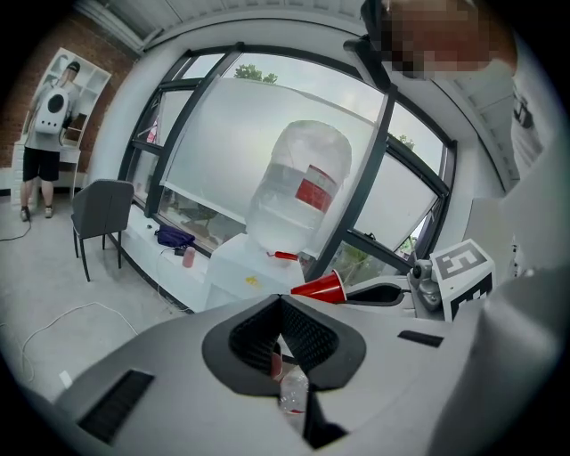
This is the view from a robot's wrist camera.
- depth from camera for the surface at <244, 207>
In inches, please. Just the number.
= 40.5
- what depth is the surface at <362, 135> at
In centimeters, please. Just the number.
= 86.8
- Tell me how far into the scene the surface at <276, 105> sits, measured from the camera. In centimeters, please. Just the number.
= 89.0
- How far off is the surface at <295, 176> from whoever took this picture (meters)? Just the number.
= 0.342
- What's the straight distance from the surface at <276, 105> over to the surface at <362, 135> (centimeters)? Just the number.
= 75.4
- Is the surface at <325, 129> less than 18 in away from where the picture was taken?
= yes
